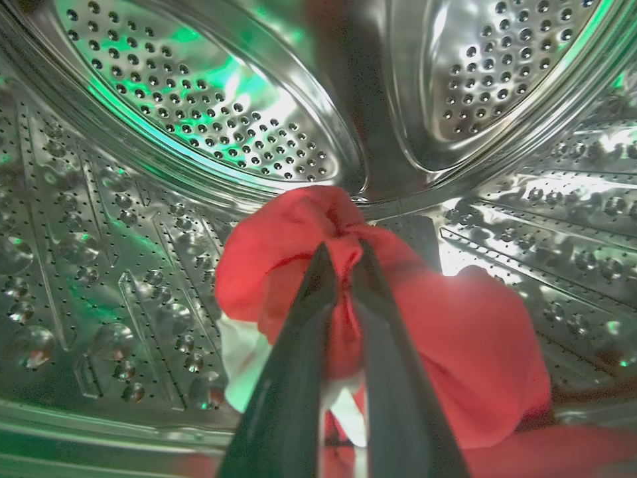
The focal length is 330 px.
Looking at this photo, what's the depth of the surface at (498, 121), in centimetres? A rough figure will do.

32

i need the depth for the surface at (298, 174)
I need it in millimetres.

411

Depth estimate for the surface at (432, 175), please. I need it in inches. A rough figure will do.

15

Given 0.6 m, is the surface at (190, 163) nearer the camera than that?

yes

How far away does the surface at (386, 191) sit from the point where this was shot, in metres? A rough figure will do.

0.41

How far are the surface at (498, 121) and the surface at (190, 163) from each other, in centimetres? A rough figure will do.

35

